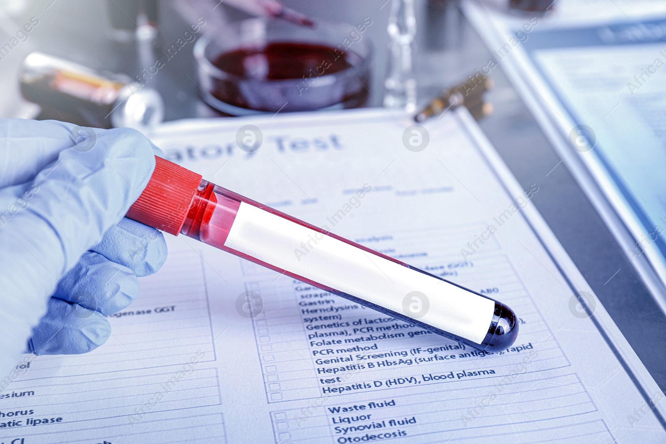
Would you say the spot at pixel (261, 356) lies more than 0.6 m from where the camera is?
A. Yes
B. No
B
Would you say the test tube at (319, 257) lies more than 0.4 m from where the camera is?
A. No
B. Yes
A
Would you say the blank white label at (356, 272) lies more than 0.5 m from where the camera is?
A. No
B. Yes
A
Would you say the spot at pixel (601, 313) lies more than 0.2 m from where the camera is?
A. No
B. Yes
B
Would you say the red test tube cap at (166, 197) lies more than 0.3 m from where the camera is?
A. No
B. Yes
A
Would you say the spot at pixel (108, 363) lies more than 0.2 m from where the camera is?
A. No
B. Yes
B
